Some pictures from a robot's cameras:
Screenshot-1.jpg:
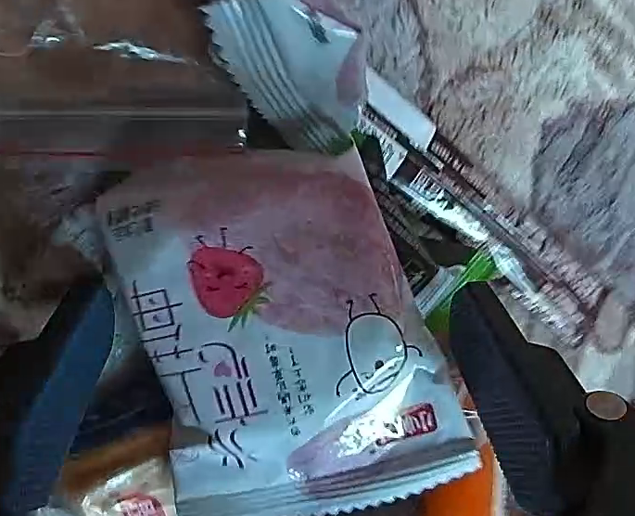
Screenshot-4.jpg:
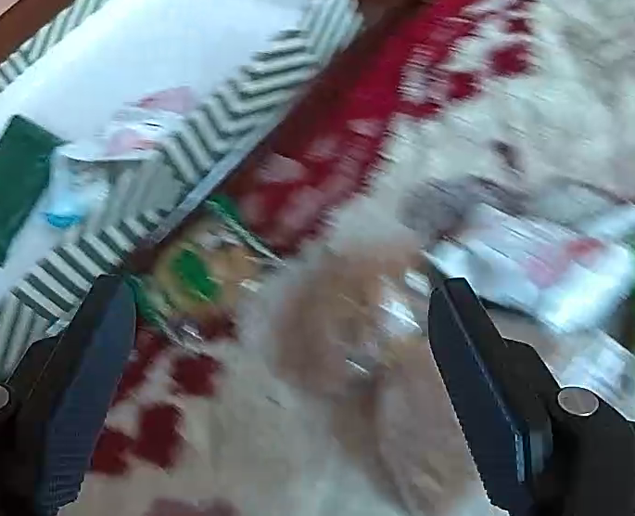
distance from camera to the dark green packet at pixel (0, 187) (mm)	318
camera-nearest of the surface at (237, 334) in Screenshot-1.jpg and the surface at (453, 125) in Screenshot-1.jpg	surface at (237, 334) in Screenshot-1.jpg
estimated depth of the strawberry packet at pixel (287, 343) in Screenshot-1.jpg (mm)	105
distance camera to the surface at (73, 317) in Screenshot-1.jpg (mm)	96
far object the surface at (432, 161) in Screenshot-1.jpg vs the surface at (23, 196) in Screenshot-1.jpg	surface at (432, 161) in Screenshot-1.jpg
